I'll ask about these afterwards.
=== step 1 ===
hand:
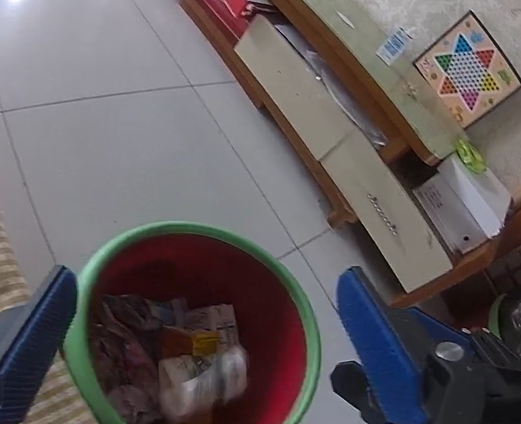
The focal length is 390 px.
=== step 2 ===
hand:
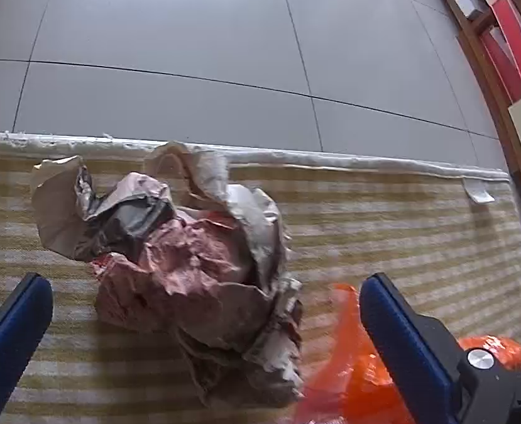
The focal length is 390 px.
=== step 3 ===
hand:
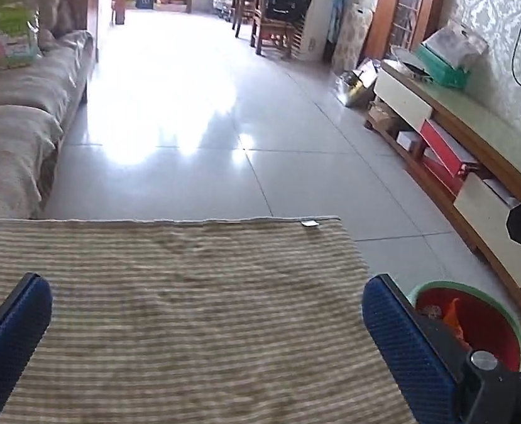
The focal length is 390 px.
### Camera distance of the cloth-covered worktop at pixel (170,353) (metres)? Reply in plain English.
Somewhere near 0.384 m.

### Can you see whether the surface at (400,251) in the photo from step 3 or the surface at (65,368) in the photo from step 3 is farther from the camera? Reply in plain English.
That would be the surface at (400,251) in the photo from step 3.

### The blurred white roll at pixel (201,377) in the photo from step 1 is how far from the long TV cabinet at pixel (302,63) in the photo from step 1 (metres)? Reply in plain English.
About 0.927 m.

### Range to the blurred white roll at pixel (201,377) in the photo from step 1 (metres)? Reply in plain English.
Around 0.371 m.

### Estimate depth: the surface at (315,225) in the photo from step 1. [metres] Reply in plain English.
Close to 1.130 m.

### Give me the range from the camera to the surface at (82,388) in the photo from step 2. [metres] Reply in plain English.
The surface at (82,388) in the photo from step 2 sits about 0.111 m away.

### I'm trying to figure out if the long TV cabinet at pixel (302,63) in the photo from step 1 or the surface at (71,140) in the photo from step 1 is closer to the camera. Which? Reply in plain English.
The closer one is the surface at (71,140) in the photo from step 1.

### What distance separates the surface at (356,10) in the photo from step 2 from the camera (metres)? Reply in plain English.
Looks like 1.042 m.

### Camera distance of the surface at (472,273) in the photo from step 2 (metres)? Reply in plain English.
Its depth is about 0.206 m.

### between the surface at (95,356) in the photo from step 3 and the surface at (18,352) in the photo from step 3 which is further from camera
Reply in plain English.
It's the surface at (95,356) in the photo from step 3.

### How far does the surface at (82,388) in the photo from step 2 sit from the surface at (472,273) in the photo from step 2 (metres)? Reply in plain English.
Just about 0.210 m.

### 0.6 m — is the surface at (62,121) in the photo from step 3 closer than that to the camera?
no

